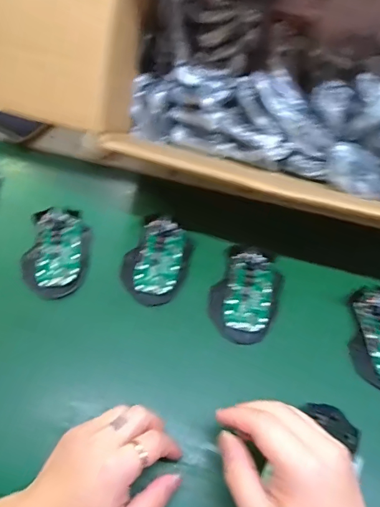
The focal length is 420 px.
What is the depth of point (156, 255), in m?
0.466
